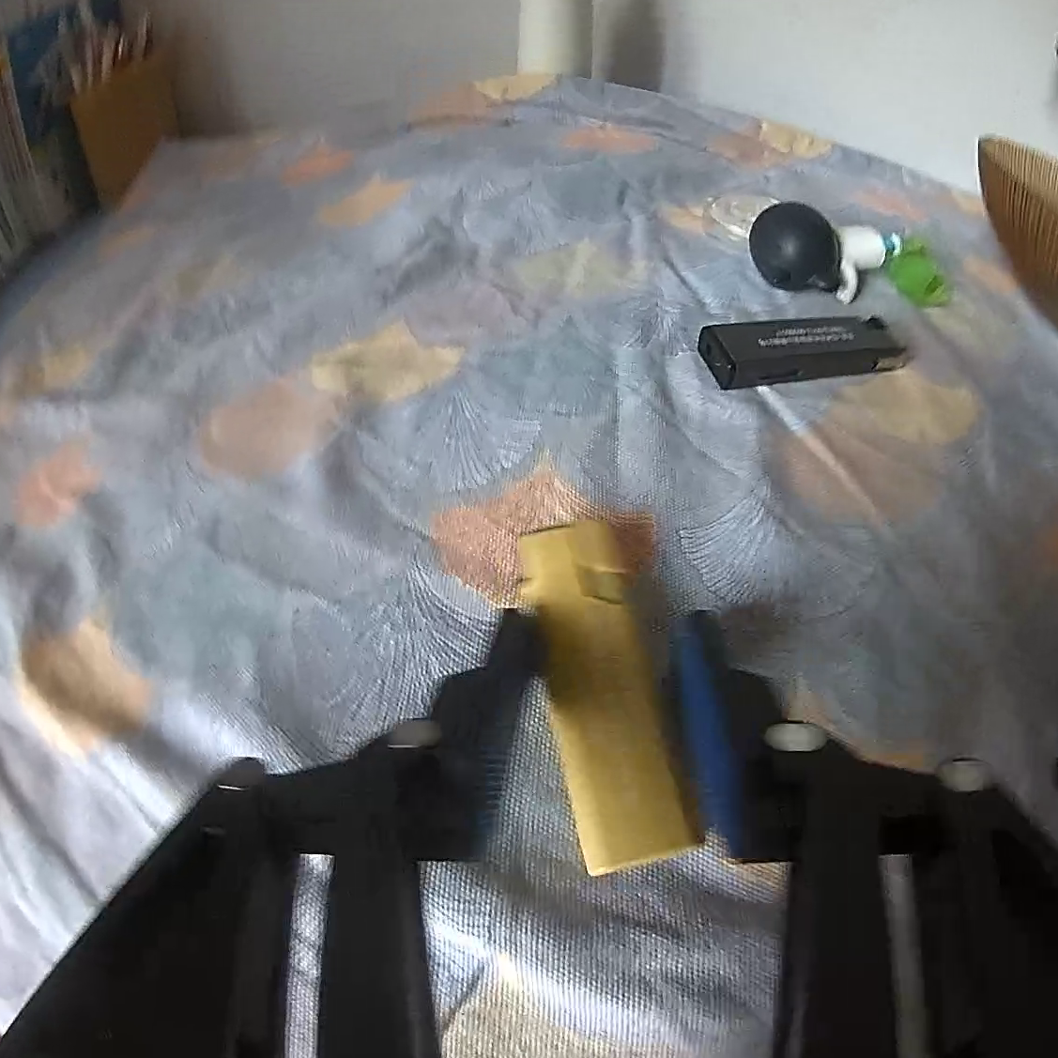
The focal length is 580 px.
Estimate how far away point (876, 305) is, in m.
0.232
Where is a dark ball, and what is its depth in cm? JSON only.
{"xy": [792, 243], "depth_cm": 20.5}
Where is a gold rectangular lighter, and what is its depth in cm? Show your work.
Position in the image: (605, 705)
Edges: (549, 708), (654, 681)
Size in pixels = √((654 − 549)² + (708 − 681)²) = 108 px
True size ≈ 2.2 cm
Depth = focal length × true size / size in pixels = 580 × 2.2 / 108 = 11.8 cm
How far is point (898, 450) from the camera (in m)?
0.175
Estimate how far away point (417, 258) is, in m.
0.230
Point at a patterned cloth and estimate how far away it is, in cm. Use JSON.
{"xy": [219, 493], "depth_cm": 14.9}
